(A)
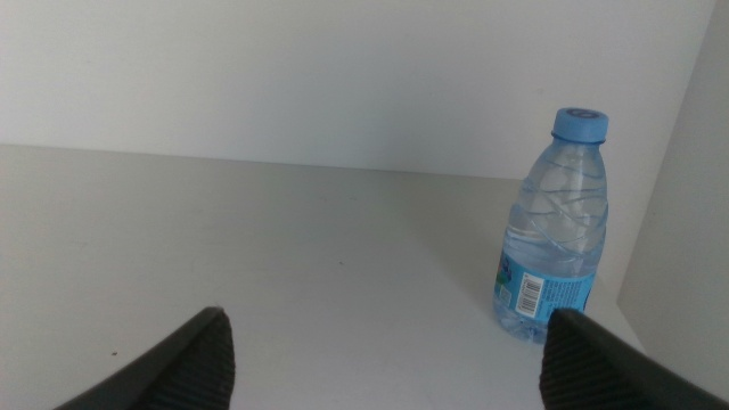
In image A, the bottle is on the right.
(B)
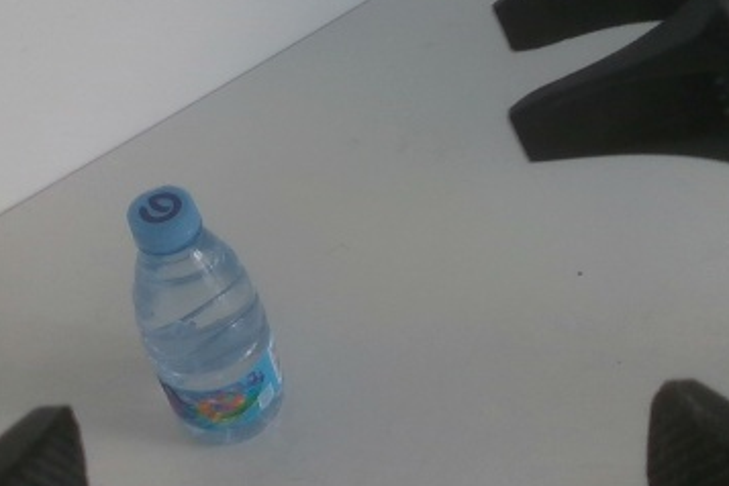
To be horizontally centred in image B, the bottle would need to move right.
